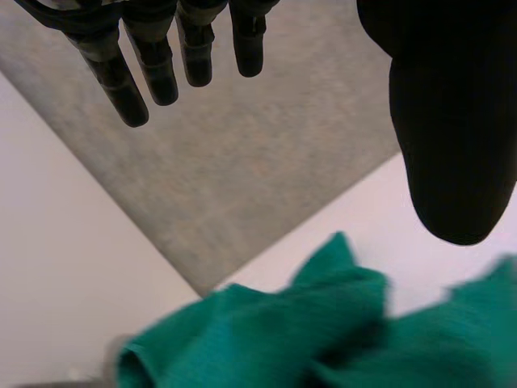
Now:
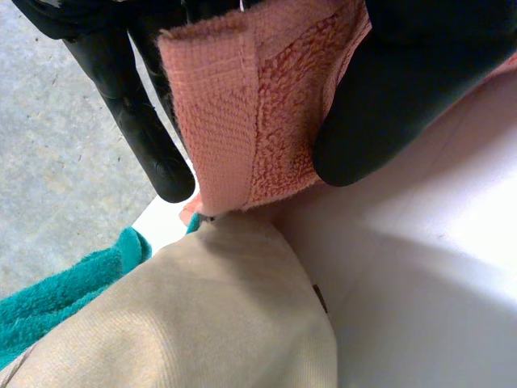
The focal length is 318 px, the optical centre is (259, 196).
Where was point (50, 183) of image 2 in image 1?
[252, 165]
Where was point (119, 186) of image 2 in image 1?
[306, 182]
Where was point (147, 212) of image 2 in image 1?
[325, 213]
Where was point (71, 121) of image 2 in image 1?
[285, 113]
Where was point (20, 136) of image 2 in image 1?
[242, 119]
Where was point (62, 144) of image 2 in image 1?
[271, 132]
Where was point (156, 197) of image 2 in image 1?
[335, 201]
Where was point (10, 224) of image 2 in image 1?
[213, 193]
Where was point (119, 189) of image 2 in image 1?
[304, 185]
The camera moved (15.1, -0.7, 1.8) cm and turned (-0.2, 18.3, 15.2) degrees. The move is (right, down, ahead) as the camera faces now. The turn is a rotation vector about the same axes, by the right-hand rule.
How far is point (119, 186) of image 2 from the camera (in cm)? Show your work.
Same point in image 1: (306, 182)
Lens distortion: small
Corrected for the turn = (306, 182) rotated by (0.2, -18.3, -15.2) degrees = (199, 182)
Parallax in x = 199 - 119 = 80 px
Pixels from centre = 199 - 259 = -60 px
Depth = (focal length * move right - pixels from centre * move ahead) / parallax = (318 * 15.1 - (-60) * 1.8) / 80 = (4801.8 - (-108)) / 80 = 4909.8 / 80 = 61.4 cm
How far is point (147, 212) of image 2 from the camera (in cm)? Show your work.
Same point in image 1: (325, 213)
Lens distortion: small
Corrected for the turn = (325, 213) rotated by (0.2, -18.3, -15.2) degrees = (225, 207)
Parallax in x = 225 - 147 = 78 px
Pixels from centre = 225 - 259 = -34 px
Depth = (focal length * move right - pixels from centre * move ahead) / parallax = (318 * 15.1 - (-34) * 1.8) / 78 = (4801.8 - (-61.2)) / 78 = 4863 / 78 = 62.3 cm
